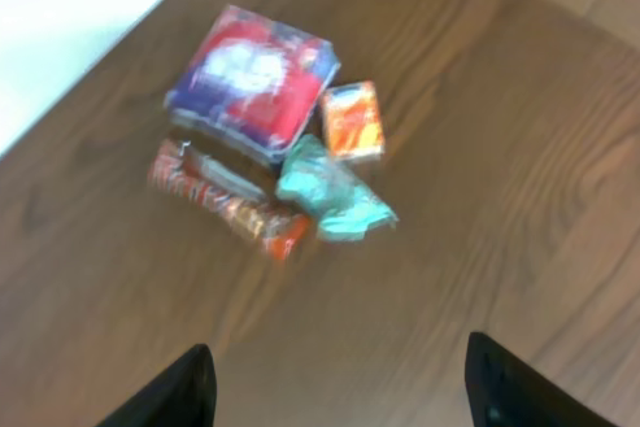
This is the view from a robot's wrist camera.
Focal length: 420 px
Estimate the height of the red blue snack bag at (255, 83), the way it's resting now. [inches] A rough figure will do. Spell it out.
two inches
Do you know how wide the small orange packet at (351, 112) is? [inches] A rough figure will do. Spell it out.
two inches
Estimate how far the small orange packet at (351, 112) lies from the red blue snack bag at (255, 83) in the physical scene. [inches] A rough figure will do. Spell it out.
four inches
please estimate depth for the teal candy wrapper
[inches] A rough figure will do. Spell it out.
fifteen inches
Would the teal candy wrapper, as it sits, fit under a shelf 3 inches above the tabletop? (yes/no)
yes
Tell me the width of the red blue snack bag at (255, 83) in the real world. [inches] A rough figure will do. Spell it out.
five inches
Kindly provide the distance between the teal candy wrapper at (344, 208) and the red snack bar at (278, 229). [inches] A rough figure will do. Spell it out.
three inches
